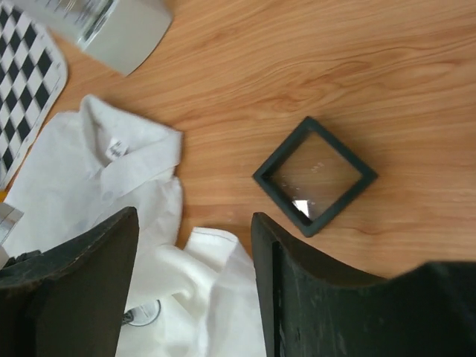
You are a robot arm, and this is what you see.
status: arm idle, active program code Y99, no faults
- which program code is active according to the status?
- the active program code is Y99.
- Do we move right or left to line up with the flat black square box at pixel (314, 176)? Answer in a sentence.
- It's right for the flat black square box at pixel (314, 176).
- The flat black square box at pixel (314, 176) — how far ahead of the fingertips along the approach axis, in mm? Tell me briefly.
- Roughly 87 millimetres.
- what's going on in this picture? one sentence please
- a gripper's dark fingers reach in from the bottom over a wooden surface with a crumpled white cloth, a black square frame-like object, a pale boxy object and part of a black and white checkered pattern.
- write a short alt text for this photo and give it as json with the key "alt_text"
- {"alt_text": "view from a gripper over a wooden table with a white cloth and a black square frame-like object"}
